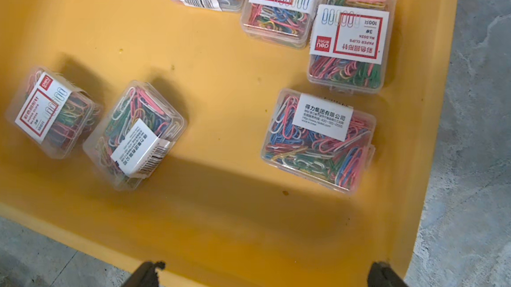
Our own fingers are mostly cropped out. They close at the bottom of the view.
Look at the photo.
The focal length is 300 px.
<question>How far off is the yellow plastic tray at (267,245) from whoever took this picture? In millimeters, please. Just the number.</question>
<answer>214</answer>
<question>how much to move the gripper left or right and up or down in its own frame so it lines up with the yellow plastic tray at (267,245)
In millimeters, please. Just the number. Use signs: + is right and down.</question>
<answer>+5, +88</answer>
